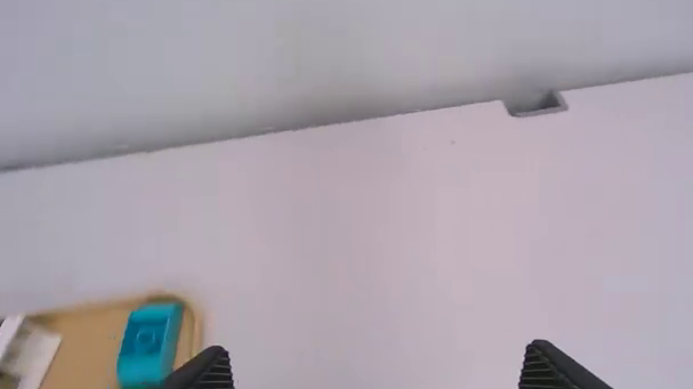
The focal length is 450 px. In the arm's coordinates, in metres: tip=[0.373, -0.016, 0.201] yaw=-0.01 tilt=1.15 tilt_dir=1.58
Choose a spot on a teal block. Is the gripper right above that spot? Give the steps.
Teal block: at (150, 345)
Spot straight below the gripper: below the image
Gap right in the image ≈ -0.171 m
Gap up in the image ≈ 0.090 m
Image right, in the arm's axes = (cos(yaw), sin(yaw)) = (cos(-0.01), sin(-0.01)) = (1.000, -0.010)
Image up, in the arm's axes = (-sin(yaw), cos(yaw)) = (0.010, 1.000)
Move = gap right × image right + gap up × image up = -0.171 × (1.000, -0.010) + 0.090 × (0.010, 1.000) = (-0.170, 0.092) m
New position = tip + move = (0.373, -0.016) + (-0.170, 0.092) = (0.203, 0.076) m
Length of the move = √((-0.170)² + 0.092²) = 0.193 m
Lined up (within 0.02 m)? 0.193 ≥ 0.02, so no
